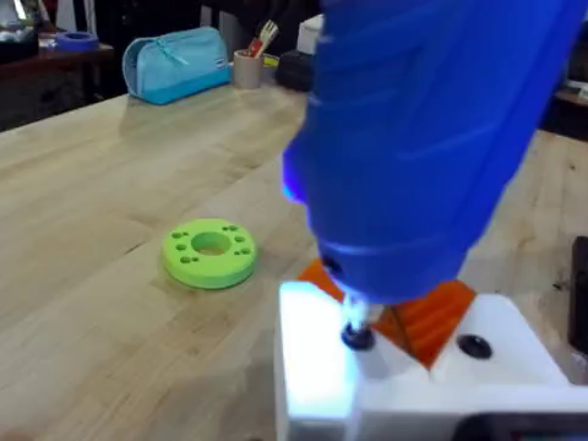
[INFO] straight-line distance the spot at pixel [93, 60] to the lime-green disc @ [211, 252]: 45.0 in
